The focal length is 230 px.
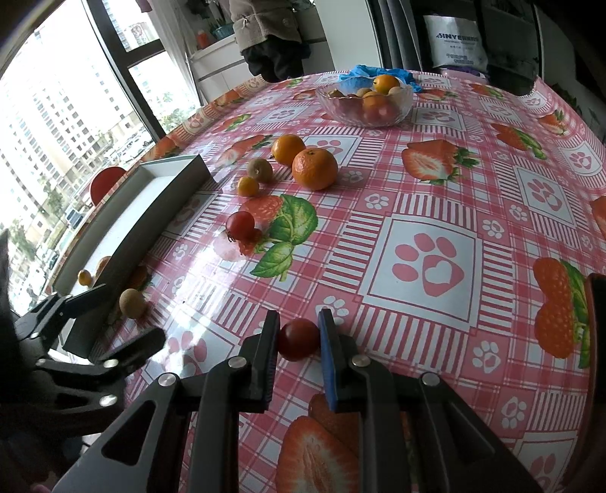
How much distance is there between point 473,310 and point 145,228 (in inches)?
11.65

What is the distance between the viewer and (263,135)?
30.8 cm

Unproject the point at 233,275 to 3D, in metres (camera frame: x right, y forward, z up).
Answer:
(-0.048, 0.168, -0.012)

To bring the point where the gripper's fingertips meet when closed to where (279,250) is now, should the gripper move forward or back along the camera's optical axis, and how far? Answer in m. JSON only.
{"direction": "forward", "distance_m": 0.039}

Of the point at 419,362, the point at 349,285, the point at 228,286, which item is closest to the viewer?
the point at 419,362

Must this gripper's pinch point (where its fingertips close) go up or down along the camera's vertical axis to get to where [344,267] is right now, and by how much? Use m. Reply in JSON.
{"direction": "up", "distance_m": 0.031}

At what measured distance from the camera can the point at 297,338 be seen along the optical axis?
0.340 feet

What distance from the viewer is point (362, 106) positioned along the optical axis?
21.0 centimetres

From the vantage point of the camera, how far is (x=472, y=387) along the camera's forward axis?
0.263 ft

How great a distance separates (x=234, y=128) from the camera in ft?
1.221

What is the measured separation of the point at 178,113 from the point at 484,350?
2.289m

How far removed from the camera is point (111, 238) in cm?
27.8

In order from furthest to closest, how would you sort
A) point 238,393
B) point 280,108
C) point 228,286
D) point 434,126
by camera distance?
point 280,108 → point 434,126 → point 228,286 → point 238,393

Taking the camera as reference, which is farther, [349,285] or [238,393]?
[349,285]

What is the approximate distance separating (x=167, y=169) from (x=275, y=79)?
1129 millimetres

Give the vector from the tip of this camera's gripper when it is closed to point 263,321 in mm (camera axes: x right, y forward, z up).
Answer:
(-22, 10, -2)

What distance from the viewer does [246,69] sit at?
3.829ft

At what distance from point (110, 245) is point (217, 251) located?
0.747ft

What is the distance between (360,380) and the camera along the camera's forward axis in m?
0.069

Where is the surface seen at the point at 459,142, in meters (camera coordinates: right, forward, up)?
(0.180, 0.187, 0.129)

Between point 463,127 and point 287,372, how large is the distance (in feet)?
1.055

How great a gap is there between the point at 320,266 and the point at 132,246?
20.1 cm

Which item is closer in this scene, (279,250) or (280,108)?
(279,250)

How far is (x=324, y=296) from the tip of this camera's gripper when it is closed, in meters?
0.023

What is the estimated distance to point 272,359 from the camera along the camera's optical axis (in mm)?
83

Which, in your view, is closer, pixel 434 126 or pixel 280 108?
pixel 434 126

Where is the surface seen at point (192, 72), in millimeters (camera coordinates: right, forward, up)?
(-799, 1210, 1425)
